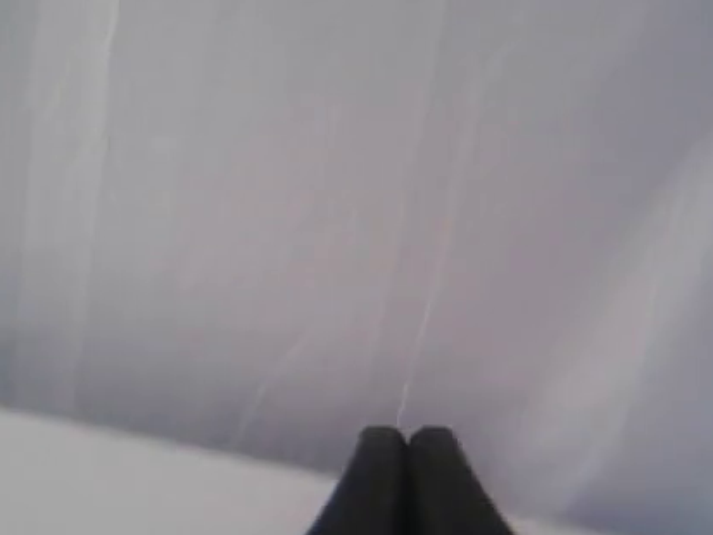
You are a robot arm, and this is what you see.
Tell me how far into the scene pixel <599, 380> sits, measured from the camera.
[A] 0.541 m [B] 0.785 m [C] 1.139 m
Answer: [B]
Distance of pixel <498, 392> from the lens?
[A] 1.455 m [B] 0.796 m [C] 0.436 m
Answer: [B]
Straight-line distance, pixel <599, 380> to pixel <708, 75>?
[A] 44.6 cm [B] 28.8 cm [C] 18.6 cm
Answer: [B]
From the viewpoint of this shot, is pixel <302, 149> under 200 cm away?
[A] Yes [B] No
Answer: [A]
